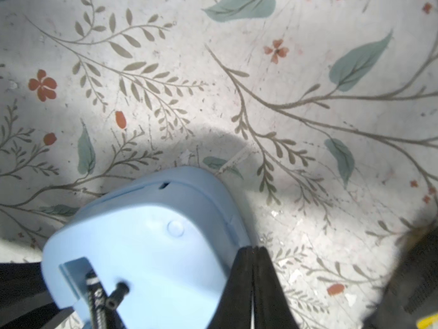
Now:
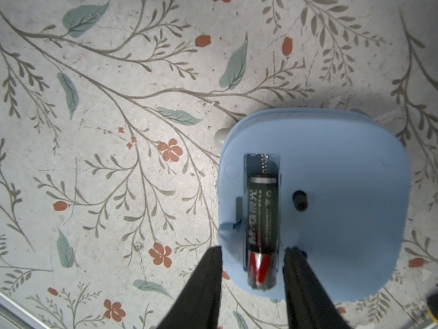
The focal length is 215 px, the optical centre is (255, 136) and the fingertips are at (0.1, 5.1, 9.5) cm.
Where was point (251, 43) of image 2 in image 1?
[89, 127]
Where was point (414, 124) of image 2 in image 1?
[271, 154]
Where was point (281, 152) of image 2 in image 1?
[89, 254]
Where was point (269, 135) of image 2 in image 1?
[76, 240]
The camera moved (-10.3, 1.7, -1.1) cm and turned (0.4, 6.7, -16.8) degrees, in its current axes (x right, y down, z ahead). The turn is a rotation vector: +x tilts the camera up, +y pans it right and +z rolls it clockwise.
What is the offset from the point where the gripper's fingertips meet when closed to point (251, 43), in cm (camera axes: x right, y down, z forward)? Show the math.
In image 1: (89, 127)
Lens distortion: small
Corrected for the turn = (89, 127) rotated by (-0.4, -6.7, 16.8) degrees = (56, 71)
Parallax in x = 56 − 251 = -195 px
Pixels from centre = 56 − 255 = -199 px
Depth = (focal length × move right − pixels from centre × move ahead) ÷ parallax = (215 × (-10.3) − (-199) × (-1.1)) ÷ (-195) = (-2214.5 − 218.9) ÷ (-195) = -2433.4 ÷ (-195) = 12.5 cm
Right of the camera ≈ -0.2 cm
Down from the camera ≈ -5.0 cm
Offset = (right, down, depth) − fingertips = (-0.2, -5.0, 12.5) − (0.1, 5.1, 9.5) = (-0.3, -10.1, 3.0) cm
Between the fingers? no
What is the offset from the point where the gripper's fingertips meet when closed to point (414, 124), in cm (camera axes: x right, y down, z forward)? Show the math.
In image 1: (271, 154)
Lens distortion: small
Corrected for the turn = (271, 154) rotated by (-0.4, -6.7, 16.8) degrees = (240, 156)
Parallax in x = 240 − 414 = -174 px
Pixels from centre = 240 − 255 = -15 px
Depth = (focal length × move right − pixels from centre × move ahead) ÷ parallax = (215 × (-10.3) − (-15) × (-1.1)) ÷ (-174) = (-2214.5 − 16.5) ÷ (-174) = -2231 ÷ (-174) = 12.8 cm
Right of the camera = (x − centre x) × depth ÷ focal length = (414 − 255) × 12.8 ÷ 215 = 9.5 cm
Down from the camera = (y − centre y) × depth ÷ focal length = (124 − 136) × 12.8 ÷ 215 = -0.7 cm
Offset = (right, down, depth) − fingertips = (9.5, -0.7, 12.8) − (0.1, 5.1, 9.5) = (9.4, -5.8, 3.3) cm
Between the fingers? no
